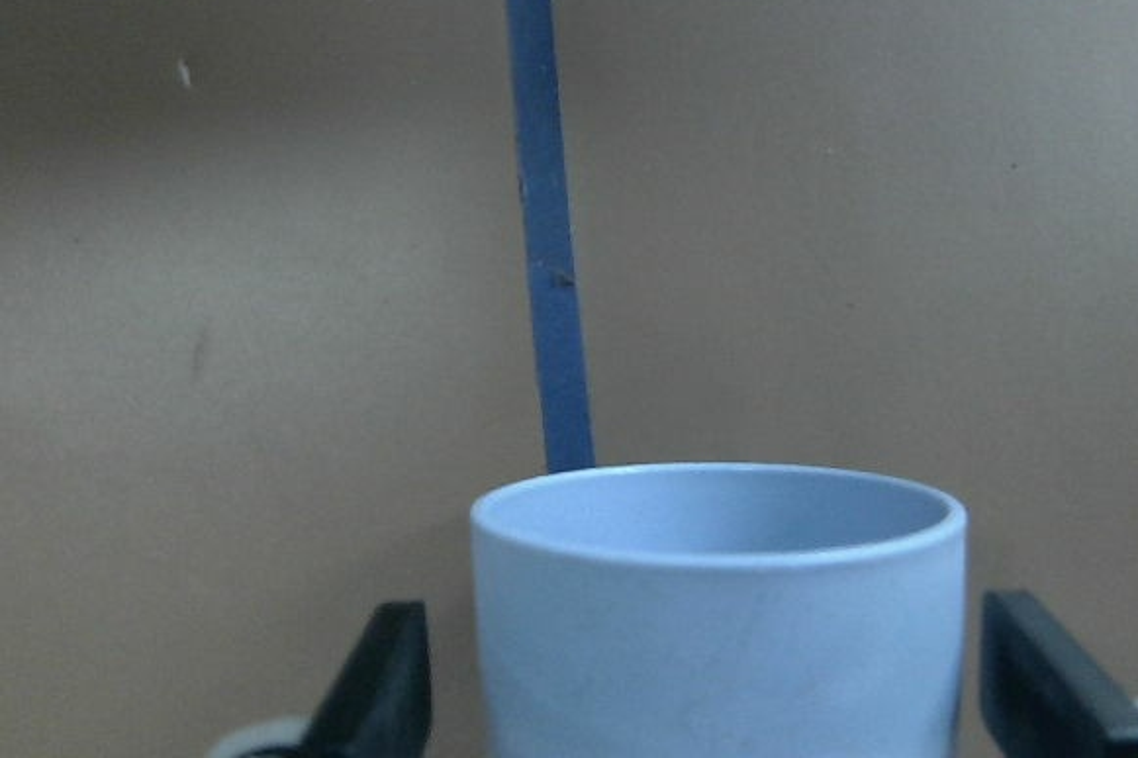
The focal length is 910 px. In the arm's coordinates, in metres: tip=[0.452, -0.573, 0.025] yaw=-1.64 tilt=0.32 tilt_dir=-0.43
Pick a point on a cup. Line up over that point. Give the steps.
Cup: at (719, 600)
Going straight down, the gripper lands at: (698, 618)
Gap right in the image ≈ -0.001 m
Gap up in the image ≈ 0.006 m
Image right, in the arm's axes = (cos(yaw), sin(yaw)) = (cos(-1.64), sin(-1.64)) = (-0.069, -0.998)
Image up, in the arm's axes = (-sin(yaw), cos(yaw)) = (0.998, -0.069)
Move = gap right × image right + gap up × image up = -0.001 × (-0.069, -0.998) + 0.006 × (0.998, -0.069) = (0.006, 0.001) m
New position = tip + move = (0.452, -0.573) + (0.006, 0.001) = (0.458, -0.572) m
Distance to move = √(0.006² + 0.001²) = 0.006 m
Lined up to begin with (within 0.02 m)? 0.006 < 0.02, so yes
